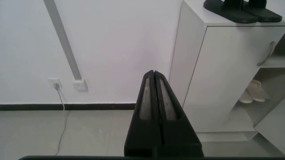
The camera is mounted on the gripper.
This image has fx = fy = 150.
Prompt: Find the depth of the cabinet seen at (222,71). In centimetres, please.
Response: 52.2 centimetres

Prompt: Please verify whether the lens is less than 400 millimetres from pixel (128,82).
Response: no

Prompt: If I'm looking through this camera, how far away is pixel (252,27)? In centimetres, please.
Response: 41.6 centimetres

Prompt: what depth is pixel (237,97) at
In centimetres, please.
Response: 62.1 centimetres

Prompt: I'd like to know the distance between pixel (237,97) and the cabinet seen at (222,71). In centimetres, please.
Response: 18.7 centimetres

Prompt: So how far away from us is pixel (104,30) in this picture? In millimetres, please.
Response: 684 millimetres

